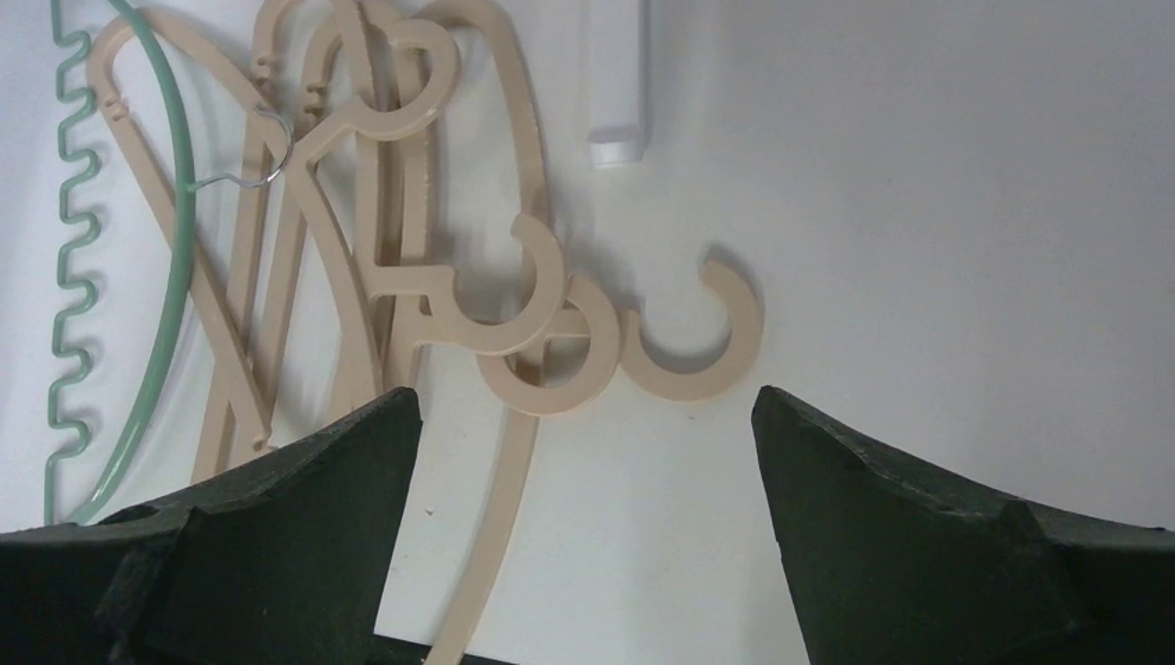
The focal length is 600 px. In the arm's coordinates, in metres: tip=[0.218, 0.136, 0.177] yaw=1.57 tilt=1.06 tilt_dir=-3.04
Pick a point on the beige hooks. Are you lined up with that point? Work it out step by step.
Beige hooks: at (689, 385)
Spot straight below the gripper: (647, 416)
Offset right in the picture ≈ 0.023 m
Offset up in the picture ≈ 0.015 m
Picture right, in the arm's axes = (cos(yaw), sin(yaw)) = (cos(1.57), sin(1.57)) = (0.001, 1.000)
Picture up, in the arm's axes = (-sin(yaw), cos(yaw)) = (-1.000, 0.001)
Move = offset right × picture right + offset up × picture up = 0.023 × (0.001, 1.000) + 0.015 × (-1.000, 0.001) = (-0.015, 0.023) m
New position = tip + move = (0.218, 0.136) + (-0.015, 0.023) = (0.203, 0.159) m
Length of the move = √((-0.015)² + 0.023²) = 0.027 m
Lined up (within 0.02 m)? 0.027 ≥ 0.02, so no
